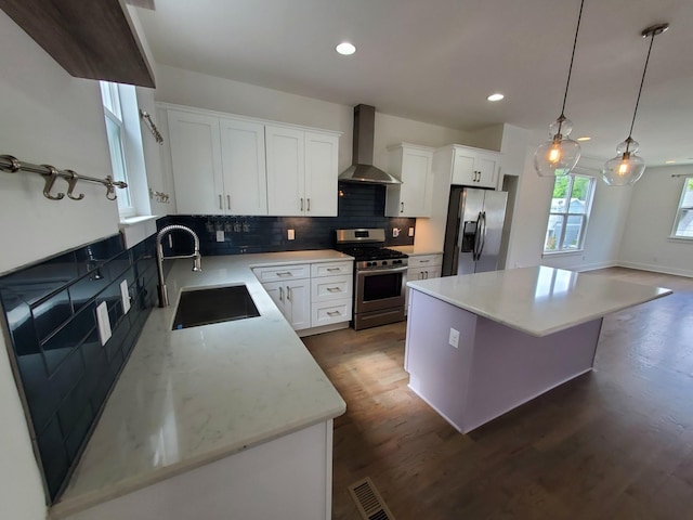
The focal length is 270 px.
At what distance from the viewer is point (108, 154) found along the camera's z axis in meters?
1.03

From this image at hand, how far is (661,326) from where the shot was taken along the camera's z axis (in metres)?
3.72

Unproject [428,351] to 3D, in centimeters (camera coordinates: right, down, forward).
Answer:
(64, 72, 212)

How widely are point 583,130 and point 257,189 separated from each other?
485 cm

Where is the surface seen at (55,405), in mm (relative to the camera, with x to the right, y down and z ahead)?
(-632, 317, 589)

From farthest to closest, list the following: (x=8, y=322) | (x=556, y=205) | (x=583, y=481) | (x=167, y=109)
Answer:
(x=556, y=205) → (x=167, y=109) → (x=583, y=481) → (x=8, y=322)

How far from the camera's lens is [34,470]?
0.51 meters

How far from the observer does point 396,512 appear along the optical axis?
1.38 meters

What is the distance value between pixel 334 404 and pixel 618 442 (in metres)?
2.29

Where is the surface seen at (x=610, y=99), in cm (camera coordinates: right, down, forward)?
(288, -175, 296)

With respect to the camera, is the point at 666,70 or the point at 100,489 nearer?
the point at 100,489

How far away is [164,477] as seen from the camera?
621mm

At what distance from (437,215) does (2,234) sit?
12.8ft

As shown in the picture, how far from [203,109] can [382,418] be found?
2.99 metres

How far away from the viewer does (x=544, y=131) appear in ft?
14.1

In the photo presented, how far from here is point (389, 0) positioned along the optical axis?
1.64m

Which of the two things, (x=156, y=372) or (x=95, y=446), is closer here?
(x=95, y=446)

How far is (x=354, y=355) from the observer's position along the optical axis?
2.78 meters

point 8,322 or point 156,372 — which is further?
point 156,372

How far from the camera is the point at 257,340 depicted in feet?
3.86

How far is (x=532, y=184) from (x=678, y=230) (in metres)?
4.89

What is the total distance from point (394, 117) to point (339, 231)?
5.82 ft

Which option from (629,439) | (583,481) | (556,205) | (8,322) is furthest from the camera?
(556,205)
